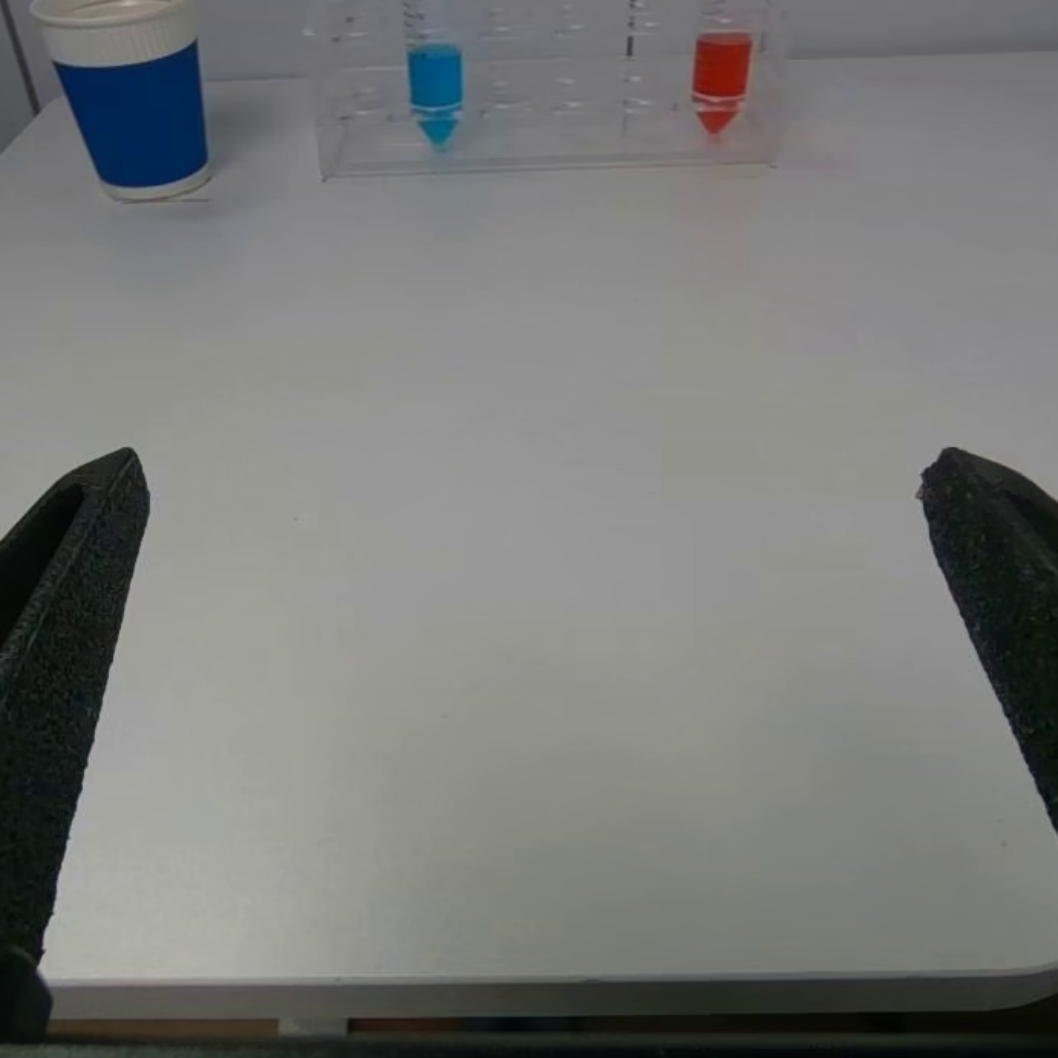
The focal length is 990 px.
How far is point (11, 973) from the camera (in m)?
0.061
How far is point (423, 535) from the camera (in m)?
0.316
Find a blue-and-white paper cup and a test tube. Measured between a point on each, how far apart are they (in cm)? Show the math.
Blue-and-white paper cup: pixel (115, 20), depth ≈ 45.9 cm
Test tube: pixel (720, 81), depth ≈ 51.5 cm
Gap in the image plane ≈ 29.8 cm
Depth gap = 51.5 − 45.9 = 5.6 cm
Distance = √(gap in the image plane² + depth gap²) = √(29.8² + 5.6²) = 30.3 cm
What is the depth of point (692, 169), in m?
0.528
